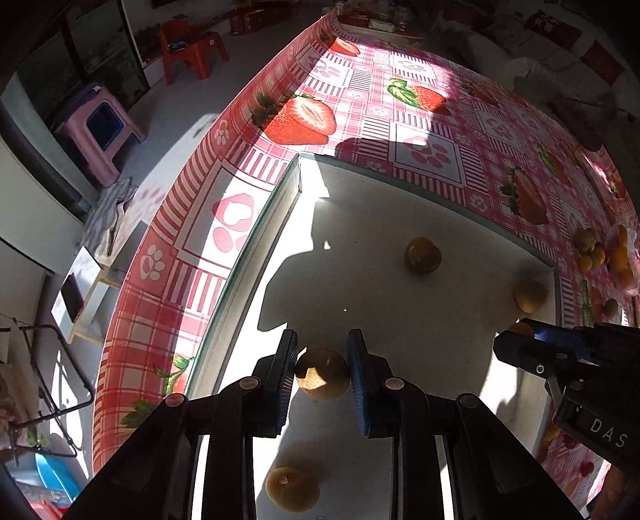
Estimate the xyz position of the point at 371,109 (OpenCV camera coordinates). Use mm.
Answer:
(51, -170, 213)

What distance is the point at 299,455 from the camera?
0.107 meters

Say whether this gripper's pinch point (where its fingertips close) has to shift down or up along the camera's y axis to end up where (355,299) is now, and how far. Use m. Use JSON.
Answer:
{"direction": "up", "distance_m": 0.020}

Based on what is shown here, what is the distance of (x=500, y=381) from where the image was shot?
12.6cm

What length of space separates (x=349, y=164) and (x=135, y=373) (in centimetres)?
16.8

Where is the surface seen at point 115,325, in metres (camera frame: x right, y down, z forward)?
(-0.093, 0.024, 0.080)

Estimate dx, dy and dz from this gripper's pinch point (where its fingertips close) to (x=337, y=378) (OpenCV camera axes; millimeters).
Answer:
(7, 13, -26)

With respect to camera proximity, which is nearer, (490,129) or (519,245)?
(519,245)

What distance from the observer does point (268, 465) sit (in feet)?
0.340

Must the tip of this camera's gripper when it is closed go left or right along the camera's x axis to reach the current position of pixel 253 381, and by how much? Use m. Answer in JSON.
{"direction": "left", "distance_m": 0.024}

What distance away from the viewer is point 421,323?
0.452ft

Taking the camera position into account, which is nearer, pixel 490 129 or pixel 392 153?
pixel 392 153

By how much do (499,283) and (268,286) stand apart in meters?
0.165

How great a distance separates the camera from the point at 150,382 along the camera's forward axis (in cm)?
10.3

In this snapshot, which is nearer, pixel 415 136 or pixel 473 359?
pixel 473 359

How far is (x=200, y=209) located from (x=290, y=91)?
0.158 metres

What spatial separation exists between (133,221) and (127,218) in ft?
0.170

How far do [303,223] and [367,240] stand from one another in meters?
0.042

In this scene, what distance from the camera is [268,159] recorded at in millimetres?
169

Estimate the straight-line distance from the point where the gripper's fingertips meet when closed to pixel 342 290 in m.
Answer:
0.030

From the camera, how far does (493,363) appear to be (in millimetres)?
131

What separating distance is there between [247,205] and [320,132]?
0.099 meters

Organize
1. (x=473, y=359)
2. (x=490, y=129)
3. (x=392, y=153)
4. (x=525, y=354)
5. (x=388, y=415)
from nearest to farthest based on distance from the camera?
(x=388, y=415), (x=525, y=354), (x=473, y=359), (x=392, y=153), (x=490, y=129)

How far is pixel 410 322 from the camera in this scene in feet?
0.451

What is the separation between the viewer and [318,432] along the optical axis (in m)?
0.113

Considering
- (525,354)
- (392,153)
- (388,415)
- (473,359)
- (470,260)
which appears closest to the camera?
(388,415)

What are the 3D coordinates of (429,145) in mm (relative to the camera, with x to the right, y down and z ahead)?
(103, -124, 201)
